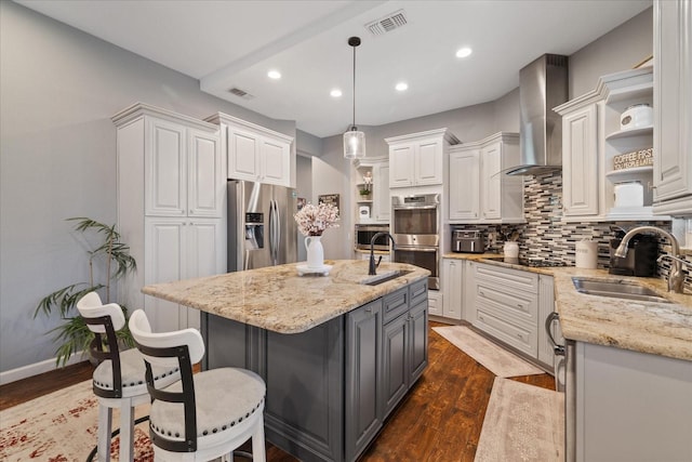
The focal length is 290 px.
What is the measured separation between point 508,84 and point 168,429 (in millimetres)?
4526

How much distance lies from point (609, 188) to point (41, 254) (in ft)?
15.8

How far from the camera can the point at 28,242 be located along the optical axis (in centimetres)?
250

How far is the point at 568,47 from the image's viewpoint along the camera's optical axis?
2912 mm

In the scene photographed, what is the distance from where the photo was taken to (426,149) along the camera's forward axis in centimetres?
402

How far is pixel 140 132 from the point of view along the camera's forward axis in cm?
278

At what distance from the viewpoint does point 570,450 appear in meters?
1.12

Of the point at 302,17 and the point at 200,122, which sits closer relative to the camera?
the point at 302,17

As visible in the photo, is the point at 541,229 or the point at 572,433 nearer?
the point at 572,433

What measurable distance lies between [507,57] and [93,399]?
15.9 feet

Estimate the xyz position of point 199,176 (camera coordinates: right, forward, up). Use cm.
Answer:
(-161, 319, 59)

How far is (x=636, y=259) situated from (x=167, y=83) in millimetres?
4832

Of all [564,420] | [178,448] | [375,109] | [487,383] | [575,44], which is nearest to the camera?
[178,448]

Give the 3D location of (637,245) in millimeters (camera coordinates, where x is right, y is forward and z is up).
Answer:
(2178, 2176, -105)

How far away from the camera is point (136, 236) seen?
9.18 feet

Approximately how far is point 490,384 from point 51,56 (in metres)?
4.77

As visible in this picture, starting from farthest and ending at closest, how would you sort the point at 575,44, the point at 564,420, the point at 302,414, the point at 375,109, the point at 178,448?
the point at 375,109, the point at 575,44, the point at 302,414, the point at 564,420, the point at 178,448

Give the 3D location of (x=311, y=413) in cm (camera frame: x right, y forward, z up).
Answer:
(-18, 153, -96)

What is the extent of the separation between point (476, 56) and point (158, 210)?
361 centimetres

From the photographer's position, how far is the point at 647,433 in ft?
3.16

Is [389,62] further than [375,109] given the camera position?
No

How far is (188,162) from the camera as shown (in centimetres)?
309

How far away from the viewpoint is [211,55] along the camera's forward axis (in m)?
3.20
